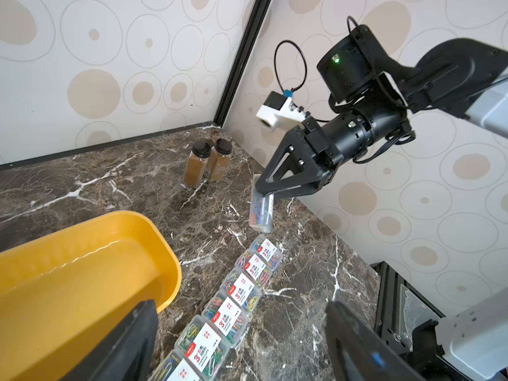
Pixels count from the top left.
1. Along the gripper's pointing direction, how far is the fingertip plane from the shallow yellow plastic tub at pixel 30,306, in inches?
4.8
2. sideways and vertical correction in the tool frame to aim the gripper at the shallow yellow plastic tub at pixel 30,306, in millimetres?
left: 273, then down: 163
